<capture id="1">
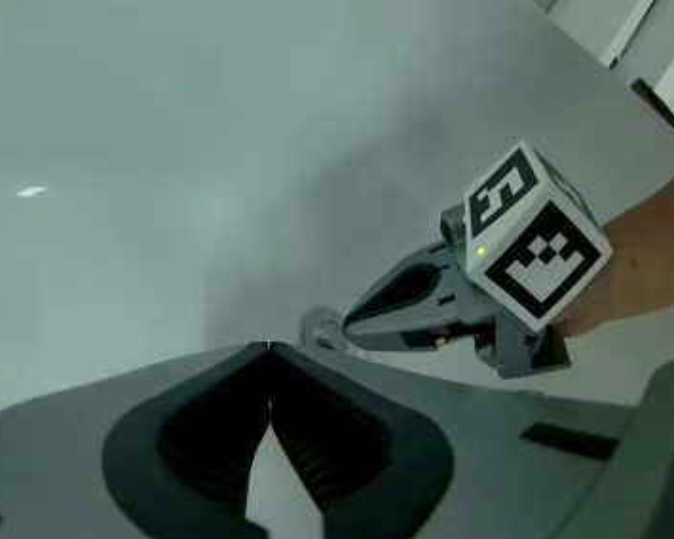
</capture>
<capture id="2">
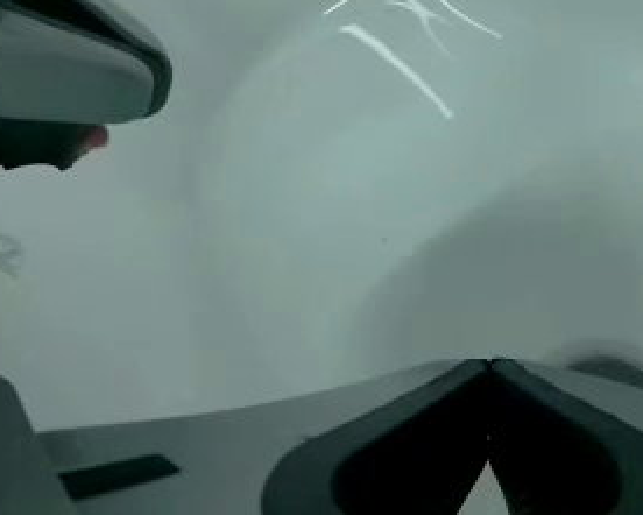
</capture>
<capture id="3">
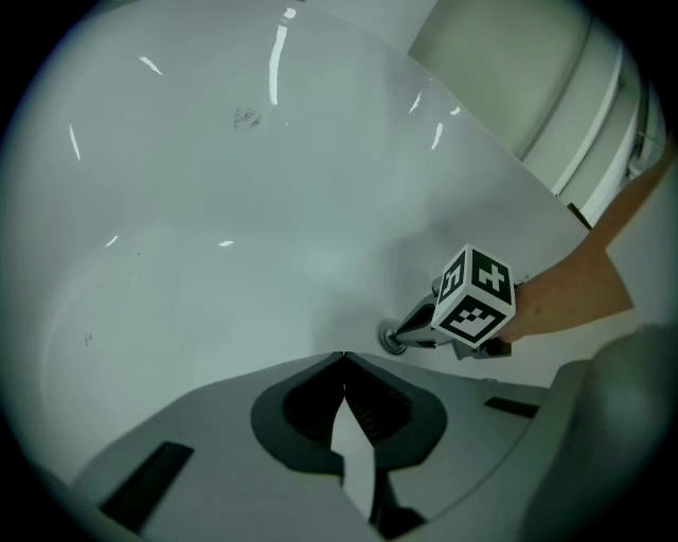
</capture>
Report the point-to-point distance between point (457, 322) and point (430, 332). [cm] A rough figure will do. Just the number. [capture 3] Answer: 8
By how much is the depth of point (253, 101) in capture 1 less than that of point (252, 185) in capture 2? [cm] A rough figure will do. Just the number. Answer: 27
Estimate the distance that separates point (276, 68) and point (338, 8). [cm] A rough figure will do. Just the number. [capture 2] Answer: 14
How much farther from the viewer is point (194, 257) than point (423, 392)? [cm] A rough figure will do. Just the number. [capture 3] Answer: 18
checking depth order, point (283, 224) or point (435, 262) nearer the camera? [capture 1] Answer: point (435, 262)
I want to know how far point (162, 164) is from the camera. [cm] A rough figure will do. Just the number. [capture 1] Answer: 24
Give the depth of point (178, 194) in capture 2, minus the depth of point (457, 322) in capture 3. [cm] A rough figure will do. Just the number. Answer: 45
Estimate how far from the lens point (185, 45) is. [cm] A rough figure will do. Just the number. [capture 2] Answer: 60
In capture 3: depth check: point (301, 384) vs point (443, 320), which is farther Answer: point (443, 320)
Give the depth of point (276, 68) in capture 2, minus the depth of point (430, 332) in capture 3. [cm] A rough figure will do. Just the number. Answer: 35
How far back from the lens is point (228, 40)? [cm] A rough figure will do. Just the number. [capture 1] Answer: 19
